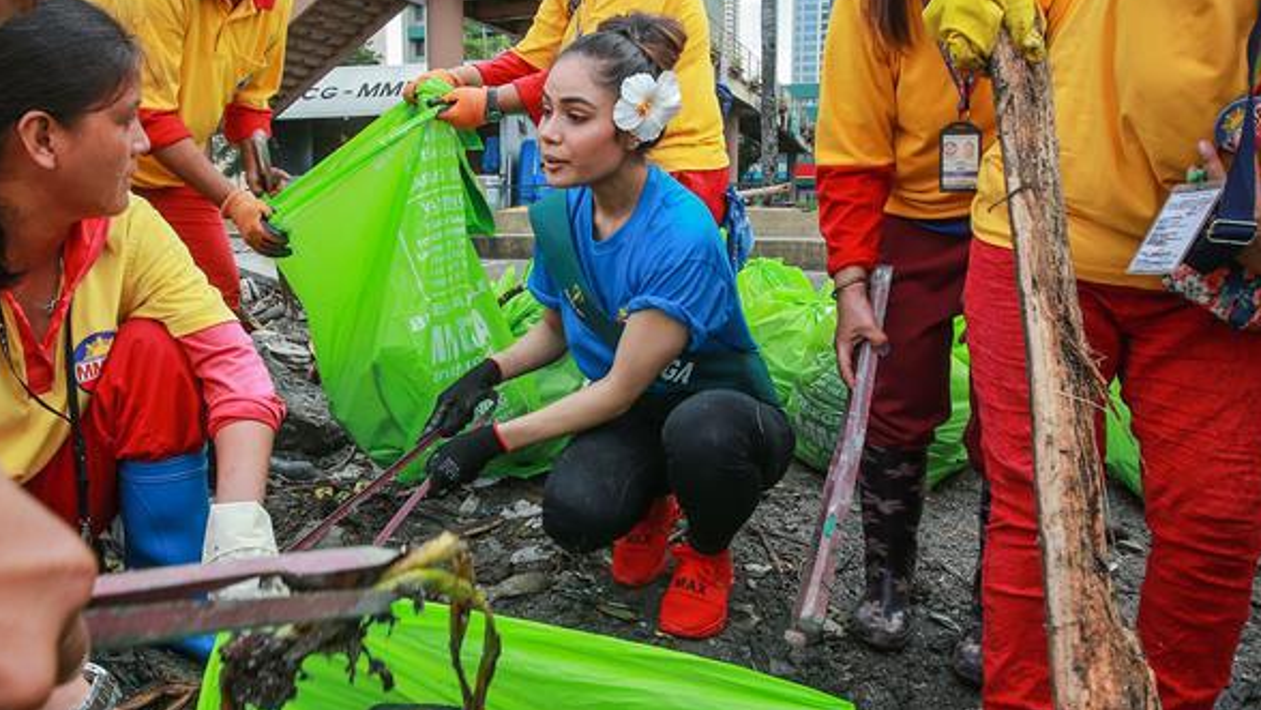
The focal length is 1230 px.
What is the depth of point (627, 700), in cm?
143.8
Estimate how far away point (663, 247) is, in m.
2.06
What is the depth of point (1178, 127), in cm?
145.9
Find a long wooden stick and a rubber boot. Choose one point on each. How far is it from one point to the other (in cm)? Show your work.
Long wooden stick: pixel (841, 479), depth ~ 193.5 cm
Rubber boot: pixel (888, 543), depth ~ 215.5 cm
Gap in the image plane ~ 17.3 cm
Depth gap = 215.5 - 193.5 = 22.0 cm
Distance = sqrt(gap in the image plane**2 + depth gap**2) = sqrt(17.3**2 + 22.0**2) = 28.0 cm
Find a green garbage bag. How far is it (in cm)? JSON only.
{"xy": [397, 284], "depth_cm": 257.2}
